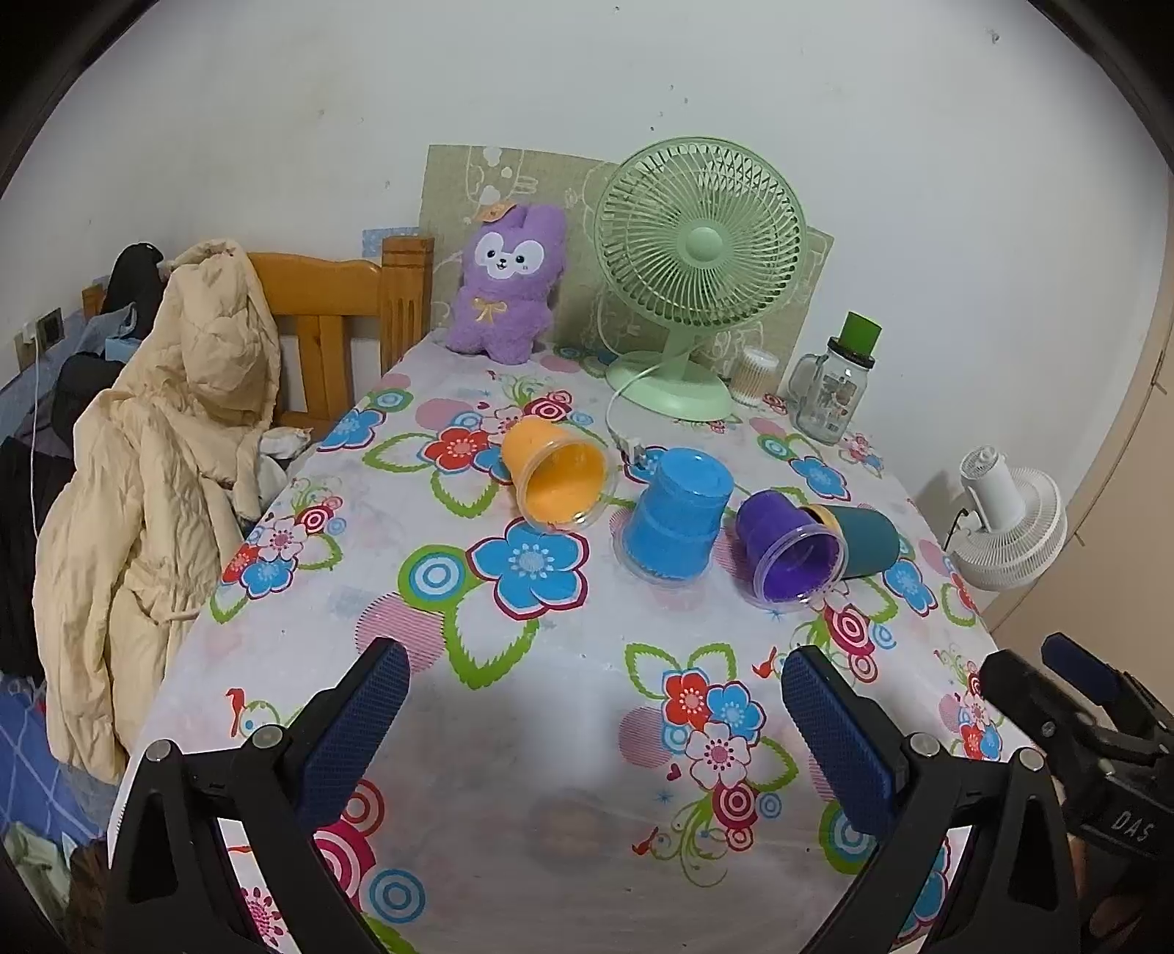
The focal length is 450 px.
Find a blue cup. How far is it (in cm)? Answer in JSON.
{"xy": [670, 534], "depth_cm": 29.7}
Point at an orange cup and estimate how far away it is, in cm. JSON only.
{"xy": [572, 459], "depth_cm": 36.8}
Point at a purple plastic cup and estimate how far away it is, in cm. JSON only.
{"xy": [764, 525], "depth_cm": 32.0}
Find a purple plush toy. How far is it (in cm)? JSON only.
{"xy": [515, 256], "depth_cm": 49.8}
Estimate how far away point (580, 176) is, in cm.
49.1
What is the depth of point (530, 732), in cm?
22.2
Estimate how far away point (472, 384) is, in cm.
49.9
